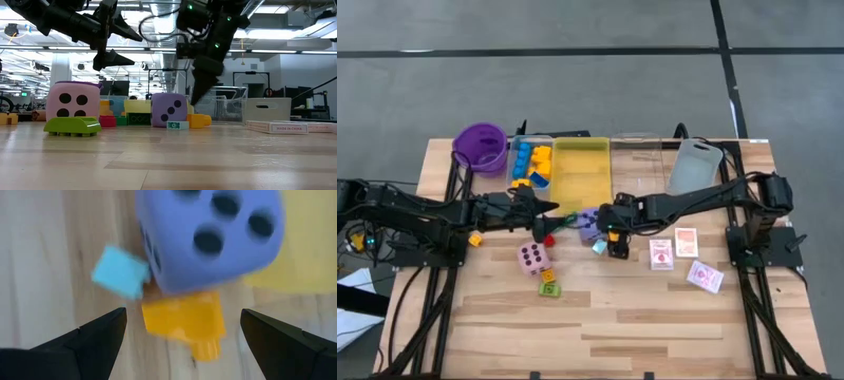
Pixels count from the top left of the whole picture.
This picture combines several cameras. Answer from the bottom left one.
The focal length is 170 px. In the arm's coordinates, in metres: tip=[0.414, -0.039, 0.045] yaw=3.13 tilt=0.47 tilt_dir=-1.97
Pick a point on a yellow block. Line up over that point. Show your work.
Yellow block: at (184, 319)
Where the gripper would land: (175, 311)
Offset right in the image ~ 0.007 m
Offset up in the image ~ -0.006 m
Image right, in the arm's axes = (cos(yaw), sin(yaw)) = (cos(3.13), sin(3.13)) = (-1.000, 0.012)
Image up, in the arm's axes = (-sin(yaw), cos(yaw)) = (-0.012, -1.000)
Move = offset right * image right + offset up * image up = 0.007 * (-1.000, 0.012) + (-0.006) * (-0.012, -1.000) = (-0.007, 0.006) m
New position = tip + move = (0.414, -0.039) + (-0.007, 0.006) = (0.407, -0.033) m
Distance to move = sqrt((-0.007)**2 + 0.006**2) = 0.009 m
Lined up before moving (within 0.02 m)? 0.009 < 0.02, so yes
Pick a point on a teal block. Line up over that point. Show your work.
Teal block: at (121, 271)
Where the gripper would land: (175, 311)
Offset right in the image ~ -0.043 m
Offset up in the image ~ 0.033 m
Image right, in the arm's axes = (cos(yaw), sin(yaw)) = (cos(3.13), sin(3.13)) = (-1.000, 0.012)
Image up, in the arm's axes = (-sin(yaw), cos(yaw)) = (-0.012, -1.000)
Move = offset right * image right + offset up * image up = -0.043 * (-1.000, 0.012) + 0.033 * (-0.012, -1.000) = (0.043, -0.034) m
New position = tip + move = (0.414, -0.039) + (0.043, -0.034) = (0.457, -0.073) m
Distance to move = sqrt(0.043**2 + (-0.034)**2) = 0.055 m
Lined up before moving (within 0.02 m)? 0.055 >= 0.02, so no
